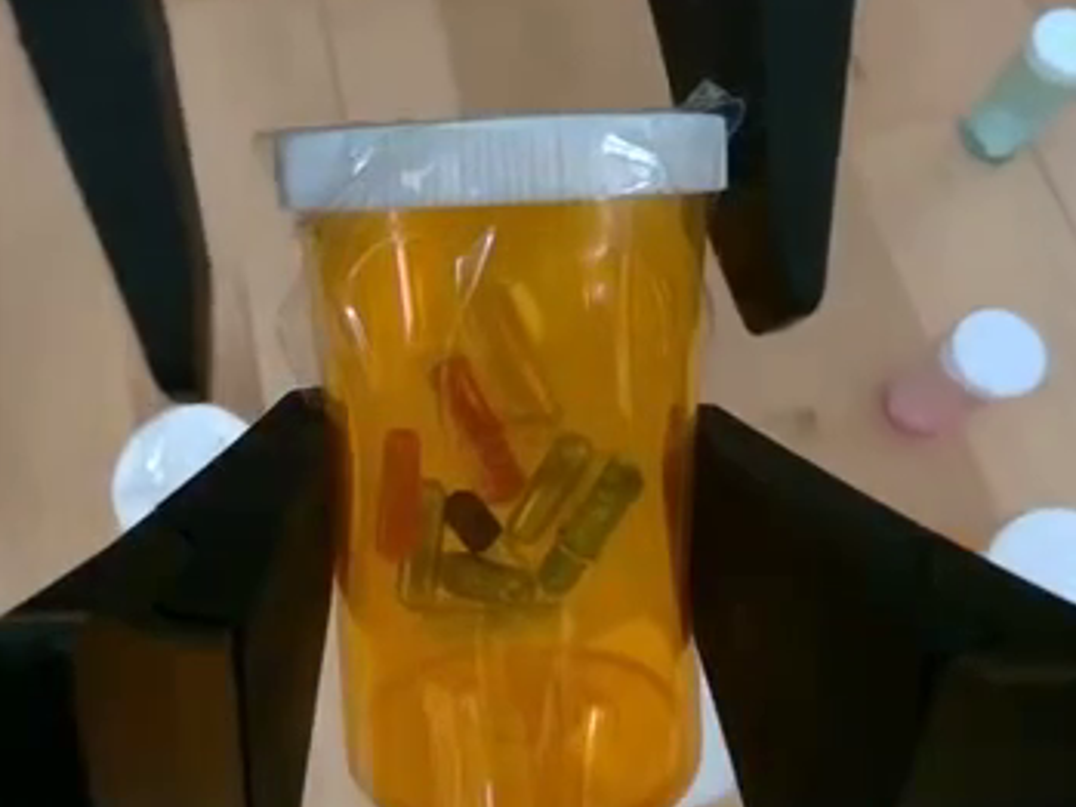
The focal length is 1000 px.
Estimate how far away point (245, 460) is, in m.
0.085
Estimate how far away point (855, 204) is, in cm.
37.2
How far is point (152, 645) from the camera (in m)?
0.045
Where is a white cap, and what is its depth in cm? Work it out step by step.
Pixel: (994, 346)
Endpoints: (941, 354), (1046, 354)
Size in the image = 1046 - 941 = 105 px
Real size ≈ 2.9 cm
Distance = focal length × real size / size in the image = 1000 × 2.9 / 105 = 27.6 cm
